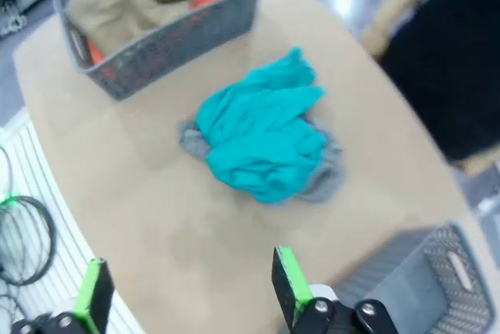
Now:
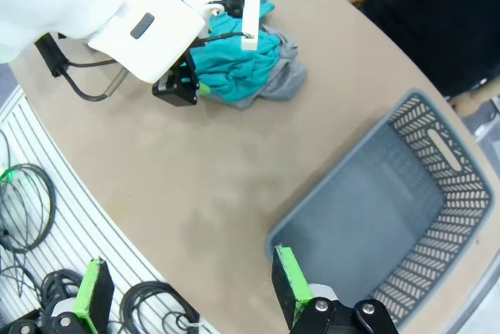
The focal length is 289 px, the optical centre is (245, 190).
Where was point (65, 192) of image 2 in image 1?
[66, 235]
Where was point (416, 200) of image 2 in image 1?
[422, 304]
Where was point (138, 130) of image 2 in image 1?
[153, 198]
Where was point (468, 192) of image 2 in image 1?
[472, 306]
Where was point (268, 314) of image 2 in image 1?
out of view
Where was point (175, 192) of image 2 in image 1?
[185, 271]
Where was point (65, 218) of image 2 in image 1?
[64, 262]
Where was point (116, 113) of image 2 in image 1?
[131, 173]
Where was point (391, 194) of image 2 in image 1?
[399, 297]
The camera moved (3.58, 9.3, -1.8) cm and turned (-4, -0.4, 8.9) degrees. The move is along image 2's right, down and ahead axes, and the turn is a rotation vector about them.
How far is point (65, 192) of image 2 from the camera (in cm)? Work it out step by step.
Same point in image 1: (66, 235)
Lens distortion: too large to triangulate
Depth: about 45.0 cm
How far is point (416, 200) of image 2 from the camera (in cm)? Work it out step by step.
Same point in image 1: (422, 304)
Lens distortion: too large to triangulate
Depth: about 39.5 cm
